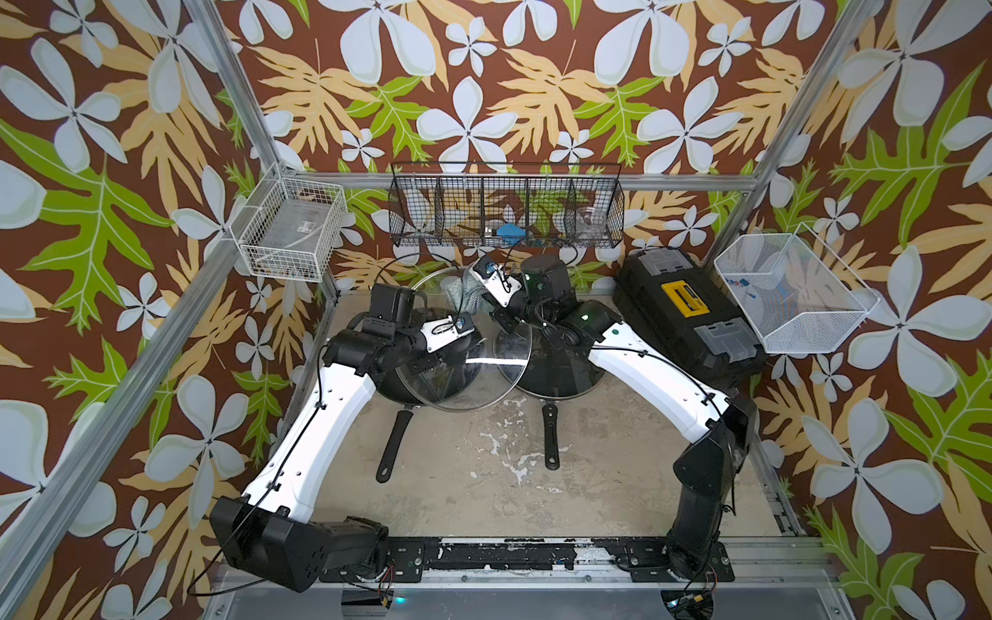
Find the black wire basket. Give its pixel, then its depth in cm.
(556, 205), 98.9 cm
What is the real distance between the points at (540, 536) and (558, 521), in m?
0.050
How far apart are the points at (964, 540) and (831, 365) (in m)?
0.317
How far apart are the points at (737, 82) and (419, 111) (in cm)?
68.2
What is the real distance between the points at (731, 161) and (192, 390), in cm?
126.5
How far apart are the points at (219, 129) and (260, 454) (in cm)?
70.5
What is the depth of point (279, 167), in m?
0.908
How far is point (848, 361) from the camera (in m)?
0.712
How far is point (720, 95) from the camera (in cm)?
82.1
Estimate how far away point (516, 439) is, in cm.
92.3
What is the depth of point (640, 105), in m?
0.829
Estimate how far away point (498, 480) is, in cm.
86.3
